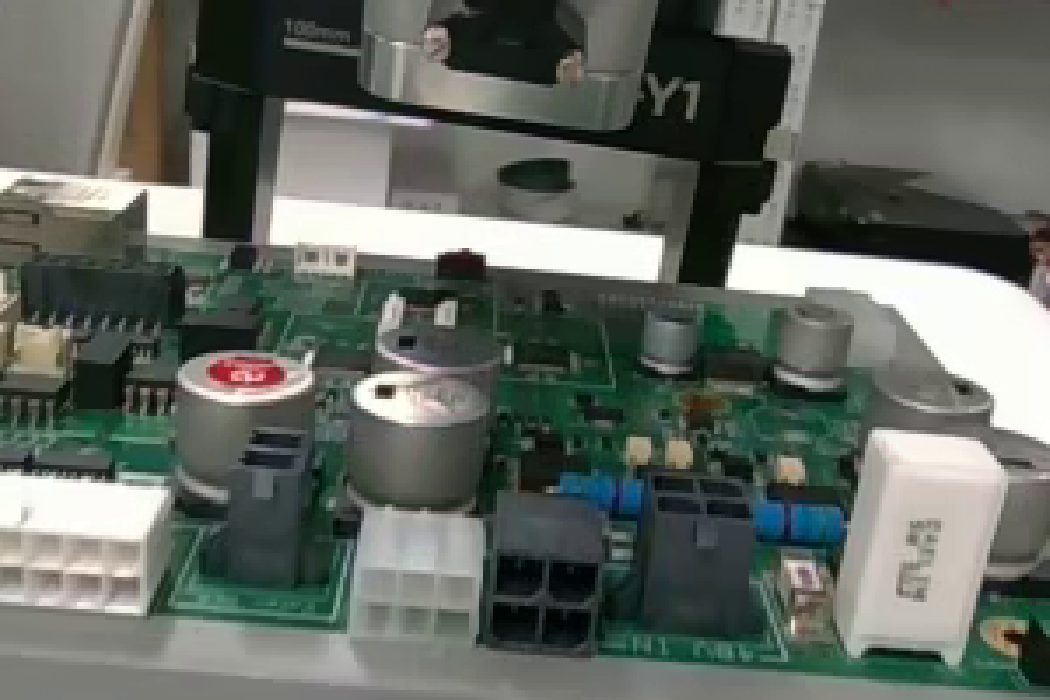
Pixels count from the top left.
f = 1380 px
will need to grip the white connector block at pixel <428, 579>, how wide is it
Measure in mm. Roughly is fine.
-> 14 millimeters
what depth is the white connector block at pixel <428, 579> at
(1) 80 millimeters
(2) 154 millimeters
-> (2)
